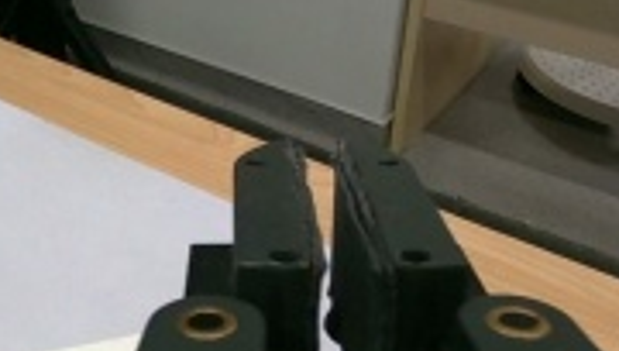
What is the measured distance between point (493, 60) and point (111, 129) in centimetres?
169.8

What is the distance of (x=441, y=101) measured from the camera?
5.851 ft

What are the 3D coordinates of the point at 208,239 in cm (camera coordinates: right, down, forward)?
(-5.6, 3.4, 40.4)

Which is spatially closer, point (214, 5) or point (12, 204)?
point (12, 204)

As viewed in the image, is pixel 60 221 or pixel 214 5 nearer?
pixel 60 221

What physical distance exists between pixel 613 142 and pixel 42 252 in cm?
162.3

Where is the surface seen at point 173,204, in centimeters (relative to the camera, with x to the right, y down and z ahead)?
(-7.9, 1.7, 42.9)

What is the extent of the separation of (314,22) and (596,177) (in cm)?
68.7

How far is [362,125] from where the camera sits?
1629mm

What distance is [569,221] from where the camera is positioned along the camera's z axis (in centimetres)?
150.6

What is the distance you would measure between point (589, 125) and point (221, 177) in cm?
152.0

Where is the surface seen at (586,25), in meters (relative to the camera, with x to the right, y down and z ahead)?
(0.481, -0.263, 1.340)

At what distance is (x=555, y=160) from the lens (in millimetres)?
1687

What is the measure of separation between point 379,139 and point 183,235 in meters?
1.245

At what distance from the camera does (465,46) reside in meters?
1.801

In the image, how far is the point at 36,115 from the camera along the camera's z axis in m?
0.538

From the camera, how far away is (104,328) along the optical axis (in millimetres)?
346

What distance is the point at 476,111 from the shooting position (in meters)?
1.849

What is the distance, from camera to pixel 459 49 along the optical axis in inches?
69.40

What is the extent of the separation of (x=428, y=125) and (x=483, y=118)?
0.148 m
